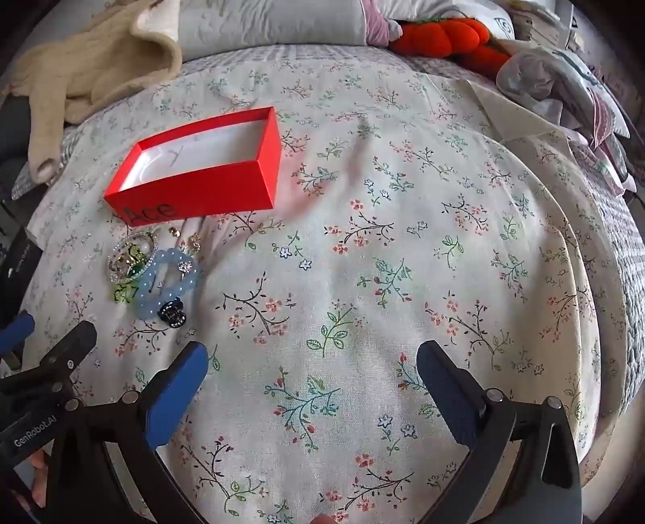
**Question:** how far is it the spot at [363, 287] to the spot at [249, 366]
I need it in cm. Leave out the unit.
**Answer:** 9.8

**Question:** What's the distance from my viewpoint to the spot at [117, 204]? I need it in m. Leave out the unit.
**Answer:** 0.190

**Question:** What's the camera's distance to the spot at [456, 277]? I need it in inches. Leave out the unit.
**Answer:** 7.1

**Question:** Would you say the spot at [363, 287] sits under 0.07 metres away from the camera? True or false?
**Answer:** False.

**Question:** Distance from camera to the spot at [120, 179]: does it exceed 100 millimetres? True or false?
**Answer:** True.

